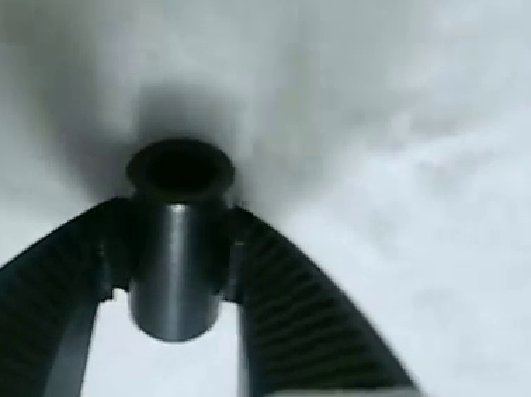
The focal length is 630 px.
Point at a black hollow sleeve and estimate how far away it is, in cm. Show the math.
Pixel: (174, 281)
Edges: (180, 139), (184, 341)
Size in pixels = sqrt((184 - 180)**2 + (341 - 139)**2) = 202 px
Physical size ~ 4.1 cm
Distance from the camera = focal length * physical size / size in pixels = 630 * 4.1 / 202 = 12.8 cm
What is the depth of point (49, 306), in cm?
9.8
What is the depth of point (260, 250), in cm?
11.3
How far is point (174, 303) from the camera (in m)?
0.123
